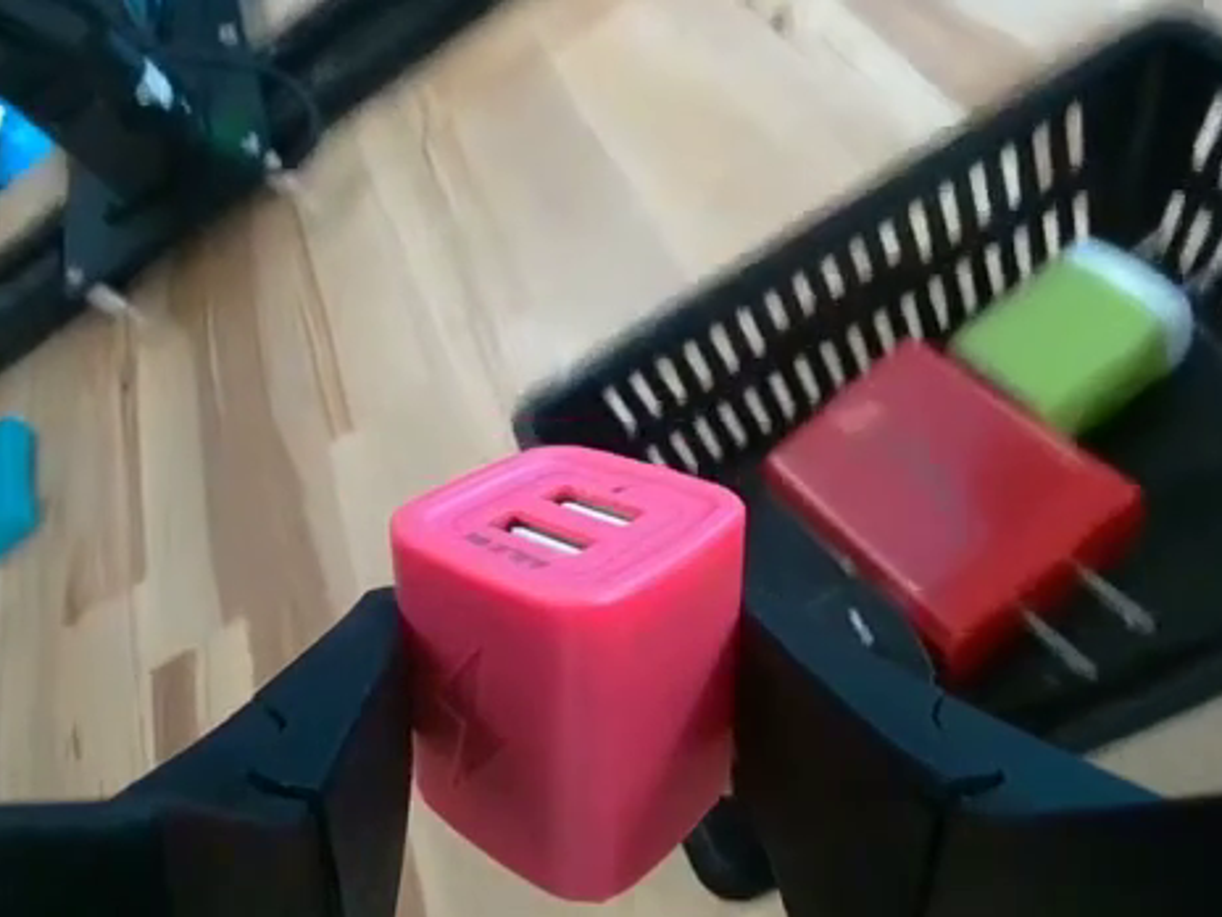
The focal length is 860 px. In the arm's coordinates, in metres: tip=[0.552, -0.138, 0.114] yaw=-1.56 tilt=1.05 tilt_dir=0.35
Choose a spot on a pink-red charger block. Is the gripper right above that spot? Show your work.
Pink-red charger block: pixel (564, 646)
Spot straight below the gripper: (589, 625)
Error right in the image ≈ 0.008 m, ignoring height (the point only appears left of the landing spot because of the viewpoint)
Error up in the image ≈ -0.014 m
Image right, in the arm's axes = (cos(yaw), sin(yaw)) = (cos(-1.56), sin(-1.56)) = (0.011, -1.000)
Image up, in the arm's axes = (-sin(yaw), cos(yaw)) = (1.000, 0.011)
Move = error right × image right + error up × image up = 0.008 × (0.011, -1.000) + (-0.014) × (1.000, 0.011) = (-0.014, -0.008) m
New position = tip + move = (0.552, -0.138) + (-0.014, -0.008) = (0.538, -0.146) m
Distance to move = √((-0.014)² + (-0.008)²) = 0.016 m
Lined up (within 0.02 m)? 0.016 < 0.02, so yes
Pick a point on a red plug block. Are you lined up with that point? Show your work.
Red plug block: pixel (941, 501)
Spot straight below the gripper: (589, 625)
Error right in the image ≈ 0.045 m
Error up in the image ≈ 0.045 m
Image right, in the arm's axes = (cos(yaw), sin(yaw)) = (cos(-1.56), sin(-1.56)) = (0.011, -1.000)
Image up, in the arm's axes = (-sin(yaw), cos(yaw)) = (1.000, 0.011)
Move = error right × image right + error up × image up = 0.045 × (0.011, -1.000) + 0.045 × (1.000, 0.011) = (0.045, -0.045) m
New position = tip + move = (0.552, -0.138) + (0.045, -0.045) = (0.597, -0.183) m
Distance to move = √(0.045² + (-0.045)²) = 0.064 m
Lined up (within 0.02 m)? 0.064 ≥ 0.02, so no
